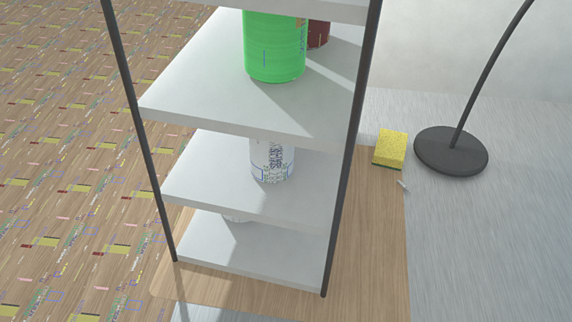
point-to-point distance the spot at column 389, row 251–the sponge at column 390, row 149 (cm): 24.4
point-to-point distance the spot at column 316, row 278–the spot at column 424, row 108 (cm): 58.8
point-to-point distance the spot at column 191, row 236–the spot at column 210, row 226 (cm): 3.8
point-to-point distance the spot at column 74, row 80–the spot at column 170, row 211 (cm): 109.5
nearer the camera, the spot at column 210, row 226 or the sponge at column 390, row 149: spot at column 210, row 226
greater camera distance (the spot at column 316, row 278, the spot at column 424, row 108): spot at column 424, row 108
